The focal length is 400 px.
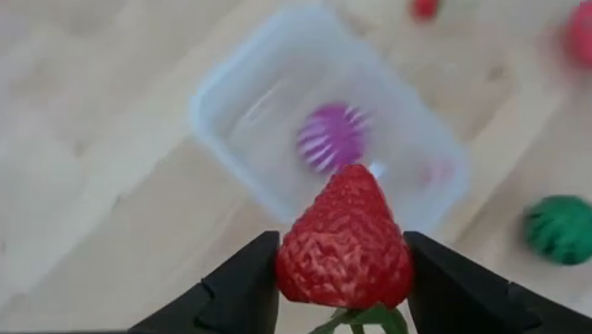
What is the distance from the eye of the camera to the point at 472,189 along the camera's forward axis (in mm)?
362

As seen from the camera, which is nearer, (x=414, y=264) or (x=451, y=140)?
(x=414, y=264)

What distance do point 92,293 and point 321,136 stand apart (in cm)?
21.1

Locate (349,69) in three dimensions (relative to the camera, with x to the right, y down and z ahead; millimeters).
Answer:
(47, -85, 356)

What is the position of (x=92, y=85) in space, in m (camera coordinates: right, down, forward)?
(-0.160, -0.063, 0.321)

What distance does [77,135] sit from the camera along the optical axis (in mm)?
315

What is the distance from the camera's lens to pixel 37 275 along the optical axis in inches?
11.76

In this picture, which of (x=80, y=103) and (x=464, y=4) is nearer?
(x=80, y=103)

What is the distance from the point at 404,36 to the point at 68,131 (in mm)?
296

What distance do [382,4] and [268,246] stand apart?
33.3 cm

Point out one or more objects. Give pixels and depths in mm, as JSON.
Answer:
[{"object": "red strawberry", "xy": [345, 254], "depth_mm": 84}, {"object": "purple striped ball", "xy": [333, 136], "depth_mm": 301}]

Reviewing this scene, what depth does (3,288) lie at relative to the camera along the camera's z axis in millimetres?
294

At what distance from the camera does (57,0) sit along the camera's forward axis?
32.4 centimetres

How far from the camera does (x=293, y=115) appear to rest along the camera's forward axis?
343mm

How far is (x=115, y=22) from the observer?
32.9 cm

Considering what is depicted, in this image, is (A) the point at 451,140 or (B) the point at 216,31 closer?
(B) the point at 216,31

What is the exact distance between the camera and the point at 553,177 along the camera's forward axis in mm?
376

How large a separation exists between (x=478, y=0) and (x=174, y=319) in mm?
421
